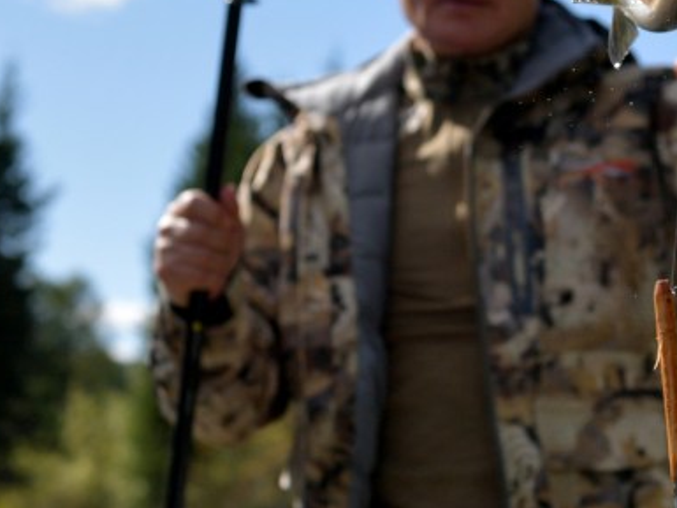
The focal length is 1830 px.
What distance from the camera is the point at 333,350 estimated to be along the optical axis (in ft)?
8.08

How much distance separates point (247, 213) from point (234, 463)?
34052 millimetres

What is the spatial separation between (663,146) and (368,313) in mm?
454

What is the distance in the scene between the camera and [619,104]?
2426 millimetres

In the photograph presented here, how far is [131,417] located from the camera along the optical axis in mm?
39154

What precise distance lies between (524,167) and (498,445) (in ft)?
1.23

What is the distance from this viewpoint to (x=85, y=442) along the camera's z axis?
129ft

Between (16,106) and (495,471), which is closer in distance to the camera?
(495,471)

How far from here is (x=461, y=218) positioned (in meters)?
2.47

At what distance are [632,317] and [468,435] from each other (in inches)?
10.5

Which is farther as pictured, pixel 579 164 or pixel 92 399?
pixel 92 399

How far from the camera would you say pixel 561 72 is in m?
2.39

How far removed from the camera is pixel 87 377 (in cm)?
4635

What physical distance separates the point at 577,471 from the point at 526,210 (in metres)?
0.35

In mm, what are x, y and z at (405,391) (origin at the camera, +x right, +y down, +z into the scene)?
(90, 185, 2461)

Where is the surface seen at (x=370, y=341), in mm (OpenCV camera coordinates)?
(43, 117, 2445)

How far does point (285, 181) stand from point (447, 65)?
31cm

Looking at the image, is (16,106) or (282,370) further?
(16,106)

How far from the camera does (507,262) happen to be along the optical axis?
93.8 inches

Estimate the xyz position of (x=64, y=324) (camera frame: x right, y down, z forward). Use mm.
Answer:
(-7608, 1952, 51431)

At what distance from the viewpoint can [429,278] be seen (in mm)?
2492
